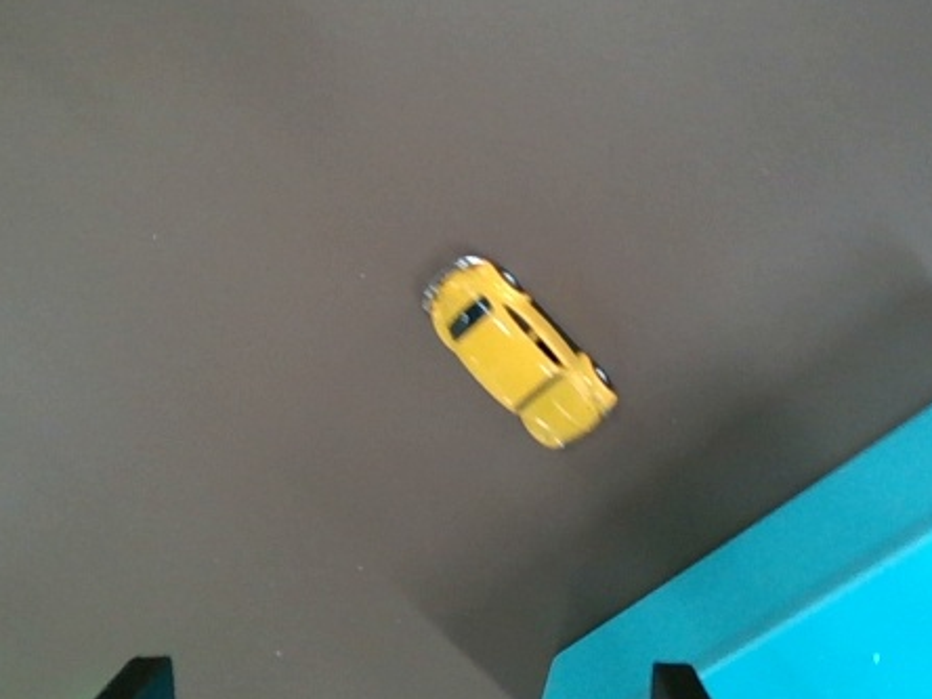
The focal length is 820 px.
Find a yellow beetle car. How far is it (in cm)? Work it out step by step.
Position in the image: (521, 353)
Edge pixels: (441, 274), (591, 429)
Apparent size = sqrt((591 - 441)**2 + (429 - 274)**2) = 216 px
Physical size ~ 11.1 cm
Depth = focal length * physical size / apparent size = 820 * 11.1 / 216 = 42.1 cm
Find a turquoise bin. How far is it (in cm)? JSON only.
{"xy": [888, 655], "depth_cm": 45.7}
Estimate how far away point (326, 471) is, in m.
0.47
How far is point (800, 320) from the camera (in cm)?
40.1
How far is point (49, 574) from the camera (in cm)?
53.4
